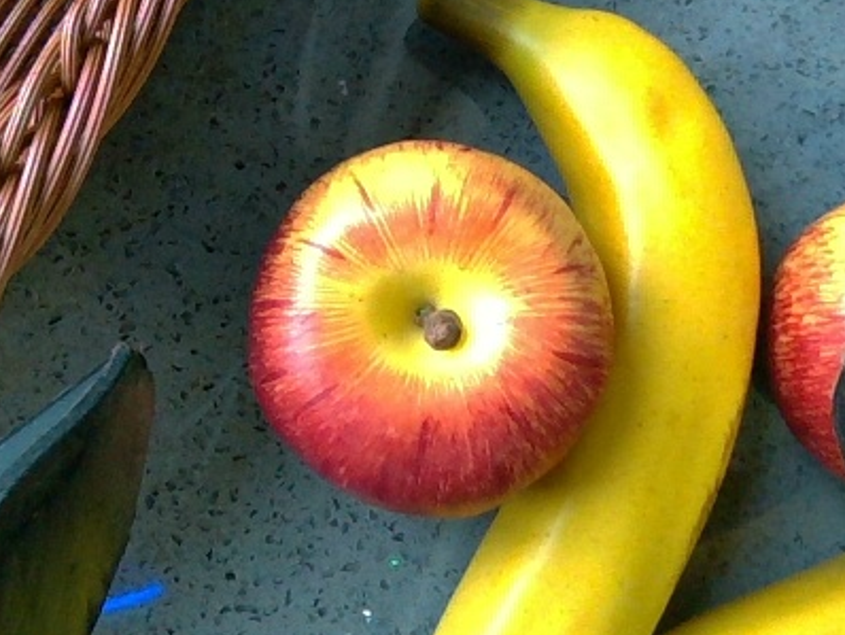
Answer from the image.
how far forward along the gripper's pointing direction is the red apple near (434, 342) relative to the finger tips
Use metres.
0.041
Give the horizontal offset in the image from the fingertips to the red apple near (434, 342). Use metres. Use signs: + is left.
0.005
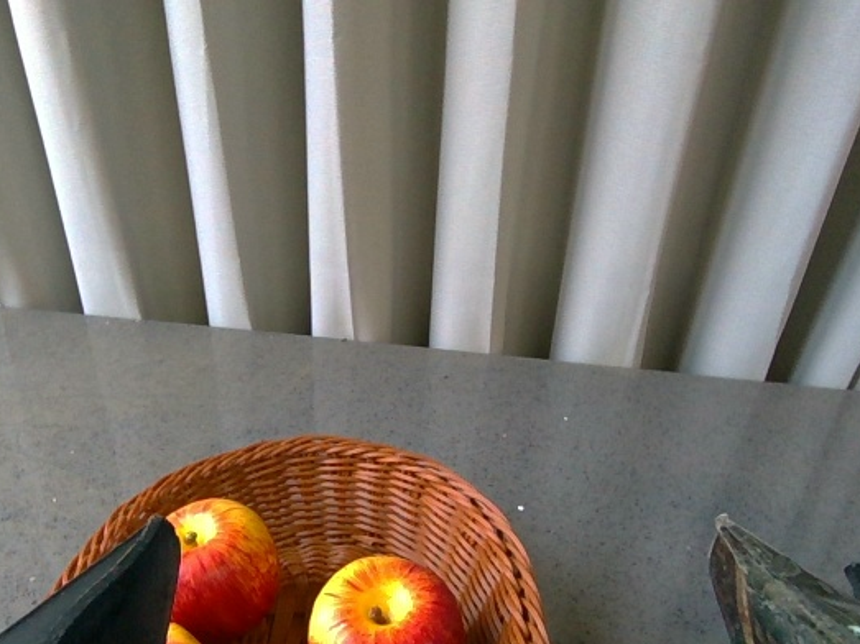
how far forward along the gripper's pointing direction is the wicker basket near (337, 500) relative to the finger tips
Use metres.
0.254
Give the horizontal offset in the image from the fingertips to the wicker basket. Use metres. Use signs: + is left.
0.035
